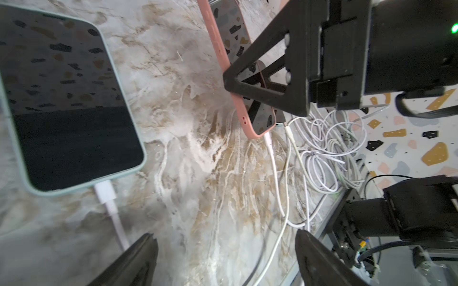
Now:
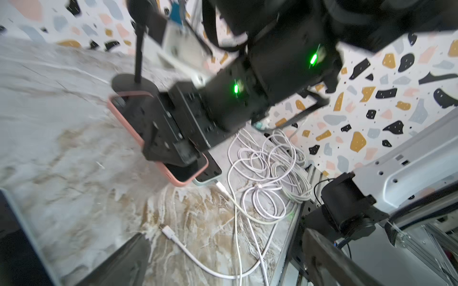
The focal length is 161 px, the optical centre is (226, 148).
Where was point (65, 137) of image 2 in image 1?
[151, 10]
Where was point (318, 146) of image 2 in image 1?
[380, 143]
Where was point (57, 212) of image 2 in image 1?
[140, 81]
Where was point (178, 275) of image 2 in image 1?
[235, 193]
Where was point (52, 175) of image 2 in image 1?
[138, 43]
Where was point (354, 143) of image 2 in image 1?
[429, 154]
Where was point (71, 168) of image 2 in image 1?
[154, 45]
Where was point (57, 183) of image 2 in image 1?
[142, 53]
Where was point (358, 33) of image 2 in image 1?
moved
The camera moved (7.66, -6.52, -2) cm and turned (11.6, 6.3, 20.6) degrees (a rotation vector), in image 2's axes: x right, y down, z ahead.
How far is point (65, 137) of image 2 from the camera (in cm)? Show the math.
In image 1: (151, 10)
Lens distortion: small, but non-square pixels can throw off triangulation
Estimated depth ≈ 25.8 cm
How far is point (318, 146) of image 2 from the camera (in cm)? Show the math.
In image 1: (380, 143)
Lens distortion: small
Without the rotation = (380, 143) rotated by (-11.6, -6.3, -20.6) degrees = (343, 128)
Shift in x = 343 − 318 = 25 px
Pixels from centre = 343 − 226 = 117 px
Depth = (focal length × move right − pixels from centre × move ahead) ÷ shift = (161 × 7.66 − 117 × (-2)) ÷ 25 = (1233.26 − (-234)) ÷ 25 = 1467.26 ÷ 25 = 58.7 cm
